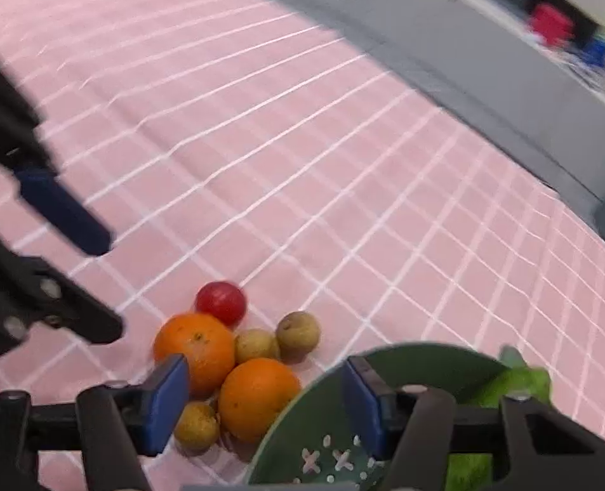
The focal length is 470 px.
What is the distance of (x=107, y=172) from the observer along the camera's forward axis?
12.50 inches

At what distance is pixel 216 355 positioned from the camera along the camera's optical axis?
229 millimetres

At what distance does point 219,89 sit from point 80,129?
0.14 m

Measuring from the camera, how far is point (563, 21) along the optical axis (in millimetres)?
1368

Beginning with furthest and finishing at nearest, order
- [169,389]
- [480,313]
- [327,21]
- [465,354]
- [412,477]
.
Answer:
[327,21], [480,313], [465,354], [169,389], [412,477]

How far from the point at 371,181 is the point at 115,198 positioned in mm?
214

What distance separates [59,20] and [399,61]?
1363 mm

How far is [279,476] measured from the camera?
20.9 cm

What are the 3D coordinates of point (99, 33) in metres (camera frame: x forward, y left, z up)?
(0.426, 0.207, 0.222)

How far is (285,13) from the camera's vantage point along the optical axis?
581mm

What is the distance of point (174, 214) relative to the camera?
1.033 ft

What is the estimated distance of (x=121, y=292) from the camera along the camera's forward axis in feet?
0.88

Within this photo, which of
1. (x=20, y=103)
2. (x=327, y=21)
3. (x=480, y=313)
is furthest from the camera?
(x=327, y=21)

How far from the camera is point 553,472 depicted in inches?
2.28

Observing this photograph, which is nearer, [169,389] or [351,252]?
[169,389]

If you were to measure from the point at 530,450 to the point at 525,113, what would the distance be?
1.68 metres

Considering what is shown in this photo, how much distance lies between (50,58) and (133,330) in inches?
11.52

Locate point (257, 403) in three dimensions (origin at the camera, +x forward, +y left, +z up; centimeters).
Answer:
(21.8, 2.1, -7.5)

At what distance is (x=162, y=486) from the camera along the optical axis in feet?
0.68

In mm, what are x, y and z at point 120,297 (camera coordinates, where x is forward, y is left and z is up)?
(265, 107, -31)

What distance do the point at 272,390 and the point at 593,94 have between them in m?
1.58

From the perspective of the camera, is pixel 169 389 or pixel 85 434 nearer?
pixel 85 434
